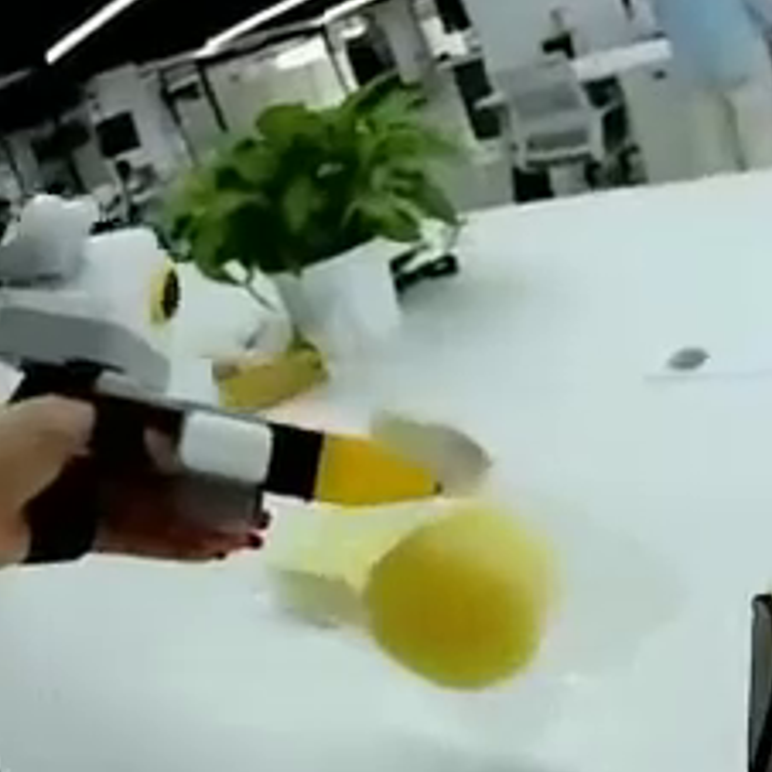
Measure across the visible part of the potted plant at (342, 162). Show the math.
True size ≈ 30.3 cm
Edge pixels: (271, 279), (395, 78)
Size in the image = √((395 - 271)² + (279 - 78)²) = 236 px
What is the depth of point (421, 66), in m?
5.54
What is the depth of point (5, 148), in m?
5.63
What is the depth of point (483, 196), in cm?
432.9
